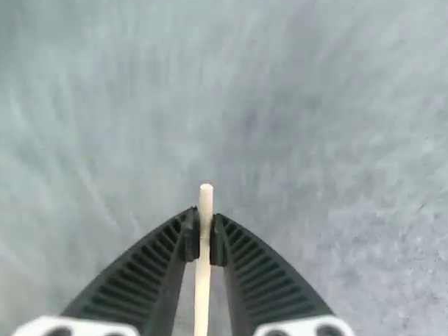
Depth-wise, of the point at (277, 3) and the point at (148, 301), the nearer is the point at (148, 301).
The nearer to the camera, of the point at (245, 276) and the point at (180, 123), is the point at (245, 276).
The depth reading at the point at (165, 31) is 198 millimeters.
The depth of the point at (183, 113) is 204 millimeters.
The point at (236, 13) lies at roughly 206 millimeters from the camera.
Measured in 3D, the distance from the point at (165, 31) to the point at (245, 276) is 156 millimeters.
